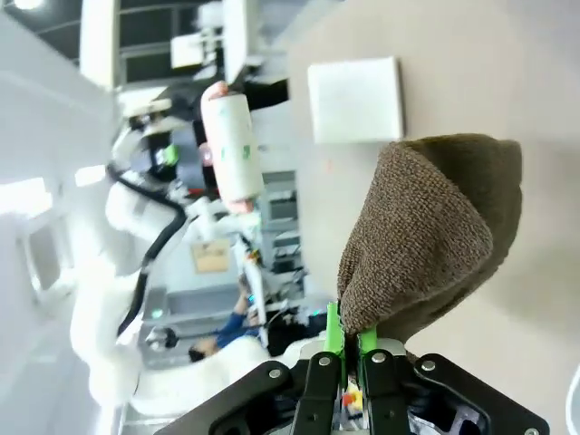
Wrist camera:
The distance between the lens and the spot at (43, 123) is 96.9in.
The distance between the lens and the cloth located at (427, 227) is 4.2in.
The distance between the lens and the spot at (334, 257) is 26.4in.
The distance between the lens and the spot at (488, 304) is 11.2in.
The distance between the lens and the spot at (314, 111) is 16.3in.
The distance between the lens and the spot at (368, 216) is 4.8in.
